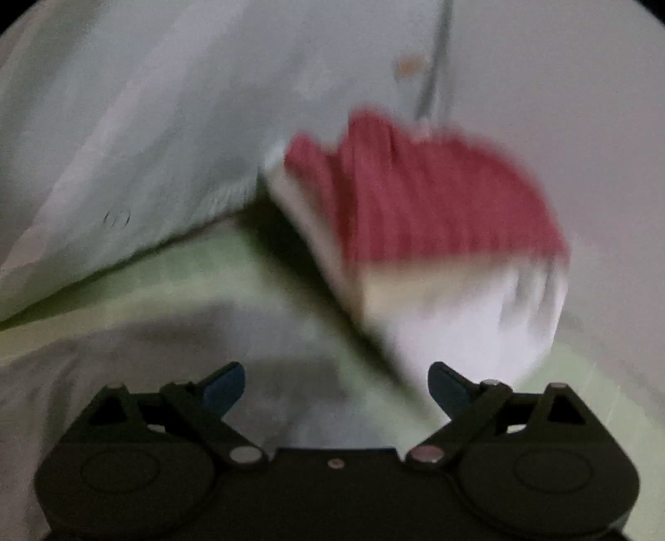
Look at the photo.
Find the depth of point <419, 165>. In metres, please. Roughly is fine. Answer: 0.20 m.
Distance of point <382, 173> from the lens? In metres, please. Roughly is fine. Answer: 0.18 m.
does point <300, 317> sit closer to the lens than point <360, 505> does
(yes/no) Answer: No.
